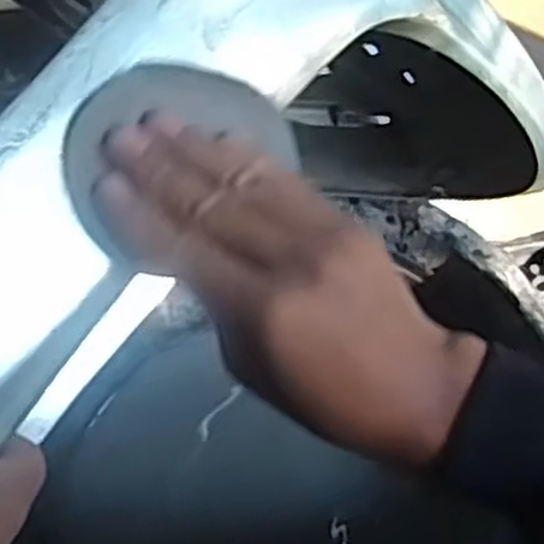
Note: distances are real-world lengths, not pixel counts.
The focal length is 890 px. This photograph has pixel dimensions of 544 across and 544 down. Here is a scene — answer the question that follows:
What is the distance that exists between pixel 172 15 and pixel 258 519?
0.531 m

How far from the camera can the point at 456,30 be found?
0.475 meters

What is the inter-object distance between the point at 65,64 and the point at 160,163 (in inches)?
2.09

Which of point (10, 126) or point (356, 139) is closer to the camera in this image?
point (10, 126)

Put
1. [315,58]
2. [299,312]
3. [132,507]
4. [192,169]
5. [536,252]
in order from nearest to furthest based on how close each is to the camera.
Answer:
[299,312], [192,169], [315,58], [132,507], [536,252]

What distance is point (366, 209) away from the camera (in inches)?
28.87

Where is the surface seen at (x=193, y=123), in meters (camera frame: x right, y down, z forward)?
(-0.031, -0.060, 0.357)

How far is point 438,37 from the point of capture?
1.533 ft

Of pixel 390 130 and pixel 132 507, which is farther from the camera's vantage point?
pixel 132 507

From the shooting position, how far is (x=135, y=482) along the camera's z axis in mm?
774

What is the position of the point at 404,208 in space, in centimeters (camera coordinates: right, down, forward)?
(10.8, -5.2, 71.9)

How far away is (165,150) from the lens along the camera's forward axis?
34.7cm

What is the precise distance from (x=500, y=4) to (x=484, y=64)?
0.747 meters

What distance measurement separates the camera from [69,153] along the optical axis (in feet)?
1.121

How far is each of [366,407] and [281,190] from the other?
0.291 ft

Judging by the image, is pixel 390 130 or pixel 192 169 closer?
pixel 192 169

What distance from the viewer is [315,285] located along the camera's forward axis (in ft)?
1.030

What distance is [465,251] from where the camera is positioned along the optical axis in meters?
0.701

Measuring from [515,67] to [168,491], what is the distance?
0.466m

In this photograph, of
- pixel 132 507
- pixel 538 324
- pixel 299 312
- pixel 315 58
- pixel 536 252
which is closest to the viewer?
pixel 299 312

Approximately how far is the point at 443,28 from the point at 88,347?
356 millimetres

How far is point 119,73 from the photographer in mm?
353

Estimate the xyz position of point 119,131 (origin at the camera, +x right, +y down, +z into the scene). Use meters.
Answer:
(-0.057, -0.054, 0.344)
